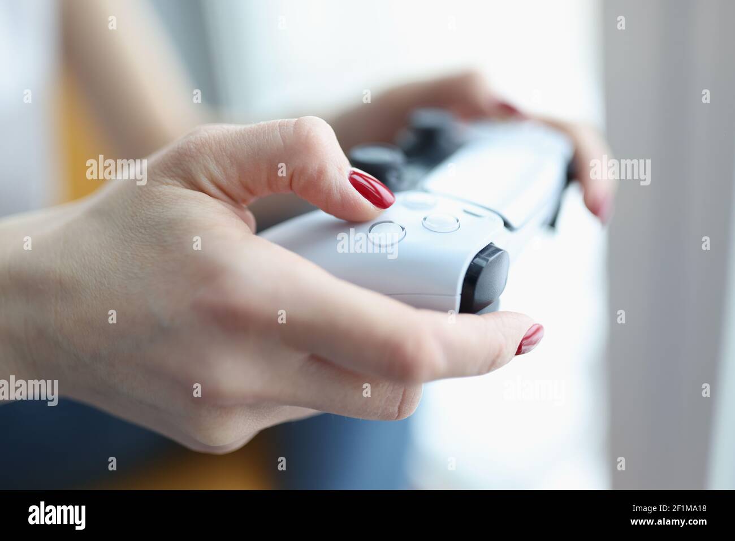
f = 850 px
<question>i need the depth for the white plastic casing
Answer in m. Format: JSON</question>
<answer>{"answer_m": 0.298}</answer>
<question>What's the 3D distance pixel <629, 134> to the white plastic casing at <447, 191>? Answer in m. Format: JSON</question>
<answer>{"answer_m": 0.154}</answer>
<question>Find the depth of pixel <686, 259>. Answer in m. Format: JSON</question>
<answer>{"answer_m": 0.408}</answer>
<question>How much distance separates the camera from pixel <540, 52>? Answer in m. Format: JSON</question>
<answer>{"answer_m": 0.444}</answer>
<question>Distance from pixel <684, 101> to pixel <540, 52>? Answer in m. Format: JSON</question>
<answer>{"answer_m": 0.089}</answer>
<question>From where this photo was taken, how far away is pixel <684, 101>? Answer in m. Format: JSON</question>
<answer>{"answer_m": 0.383}</answer>
